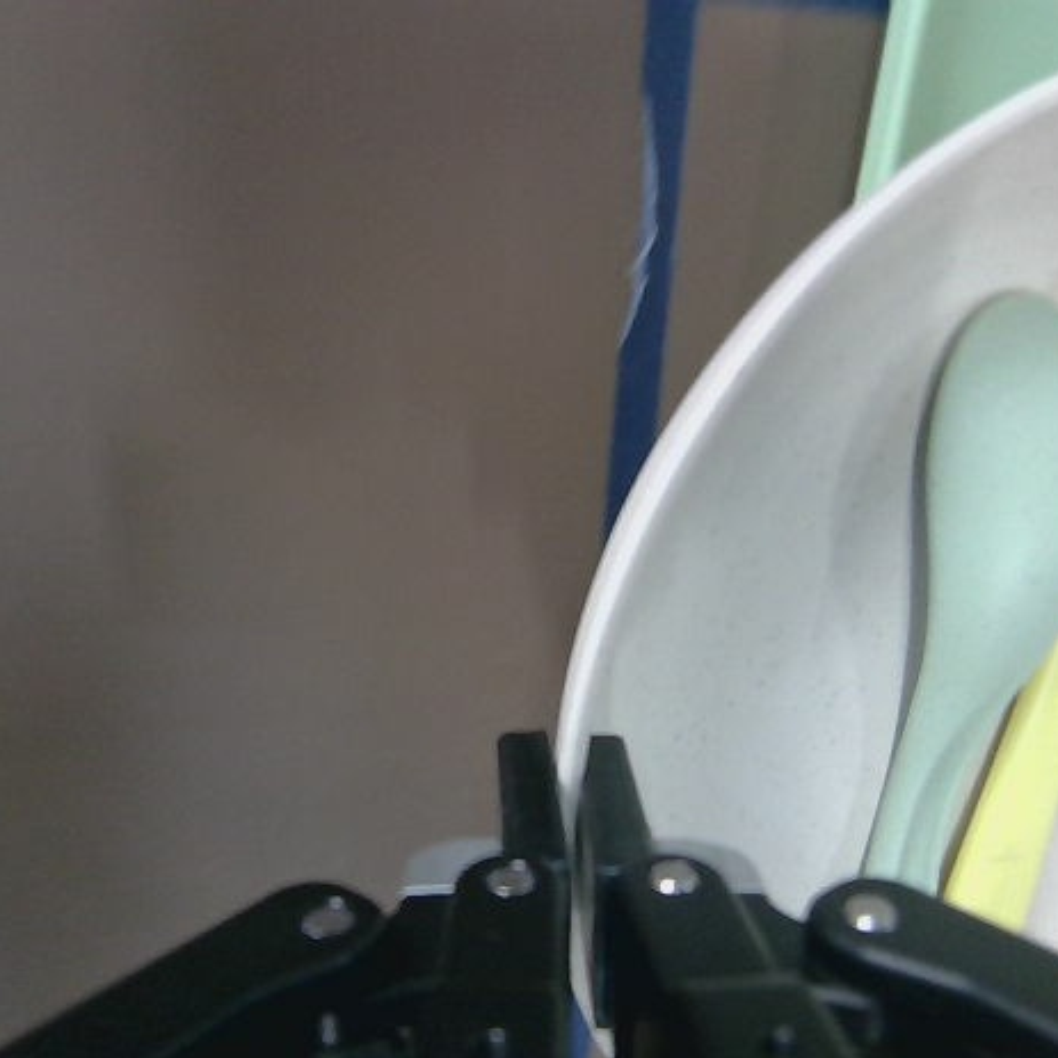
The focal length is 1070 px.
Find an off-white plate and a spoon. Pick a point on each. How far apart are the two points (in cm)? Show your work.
Off-white plate: pixel (746, 627), depth ≈ 16.6 cm
Spoon: pixel (1020, 451), depth ≈ 15.7 cm
Offset across the image ≈ 4.7 cm
Depth offset = 16.6 - 15.7 = 0.9 cm
Straight-line distance = sqrt(offset across the image^2 + depth offset^2) = sqrt(4.7^2 + 0.9^2) = 4.8 cm
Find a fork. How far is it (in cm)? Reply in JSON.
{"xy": [995, 878], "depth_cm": 19.7}
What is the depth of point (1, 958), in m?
0.200
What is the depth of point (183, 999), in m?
0.093
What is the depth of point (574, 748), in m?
0.144
